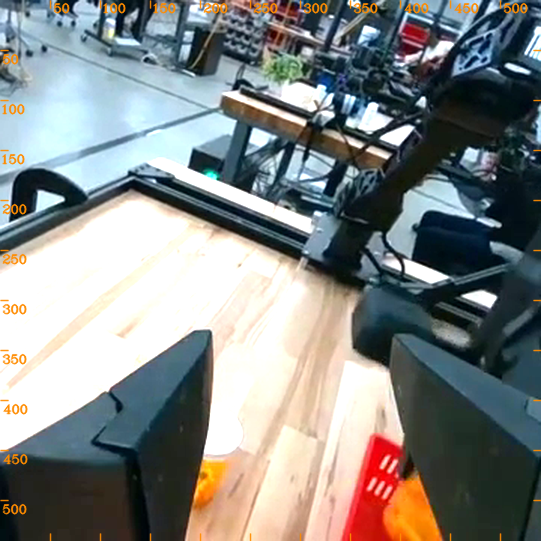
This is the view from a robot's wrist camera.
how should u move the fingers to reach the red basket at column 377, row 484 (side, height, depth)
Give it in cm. Right: 7.0 centimeters, down: 20.5 centimeters, forward: 17.9 centimeters.
